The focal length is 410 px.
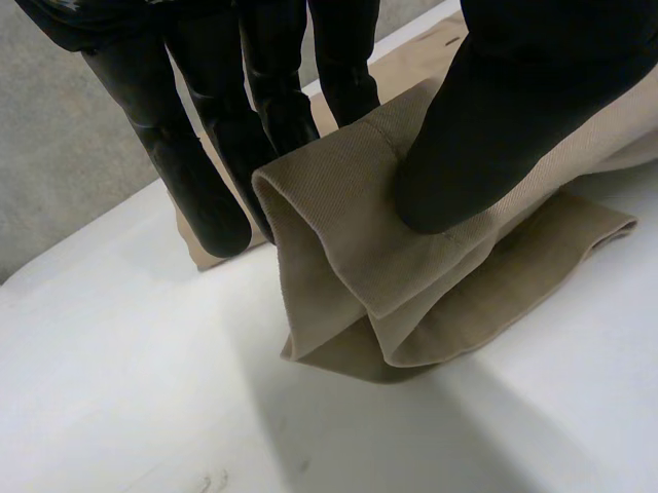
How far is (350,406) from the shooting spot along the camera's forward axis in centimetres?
18.0

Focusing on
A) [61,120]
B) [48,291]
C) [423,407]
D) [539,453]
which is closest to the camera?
[539,453]

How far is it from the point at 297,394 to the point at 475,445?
0.086 m

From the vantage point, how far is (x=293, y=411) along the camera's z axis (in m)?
0.191

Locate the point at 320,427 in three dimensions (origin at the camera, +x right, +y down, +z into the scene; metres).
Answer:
(-0.004, 0.079, 0.178)

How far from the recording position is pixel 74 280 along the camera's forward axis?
0.453 m

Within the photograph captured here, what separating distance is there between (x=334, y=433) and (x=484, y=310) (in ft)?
0.290

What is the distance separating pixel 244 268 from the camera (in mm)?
310

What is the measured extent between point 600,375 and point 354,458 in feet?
0.323

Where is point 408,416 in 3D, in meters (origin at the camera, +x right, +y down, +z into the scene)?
(0.032, 0.068, 0.165)

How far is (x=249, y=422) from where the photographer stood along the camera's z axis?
19.6 cm

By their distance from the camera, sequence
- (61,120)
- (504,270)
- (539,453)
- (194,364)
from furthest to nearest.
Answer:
1. (61,120)
2. (194,364)
3. (504,270)
4. (539,453)

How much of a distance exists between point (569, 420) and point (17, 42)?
2.303 ft

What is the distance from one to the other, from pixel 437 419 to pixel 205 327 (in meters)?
0.171

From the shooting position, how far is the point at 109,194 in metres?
0.635

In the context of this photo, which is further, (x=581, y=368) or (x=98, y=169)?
(x=98, y=169)

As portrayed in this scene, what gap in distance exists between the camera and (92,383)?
0.917 ft

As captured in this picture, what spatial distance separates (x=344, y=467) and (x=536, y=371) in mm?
85

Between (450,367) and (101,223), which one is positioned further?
(101,223)

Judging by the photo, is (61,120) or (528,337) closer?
(528,337)

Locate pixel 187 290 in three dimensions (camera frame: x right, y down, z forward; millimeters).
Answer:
(-113, 32, 320)

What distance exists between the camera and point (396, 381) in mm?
179

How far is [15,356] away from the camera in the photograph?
36.7 cm
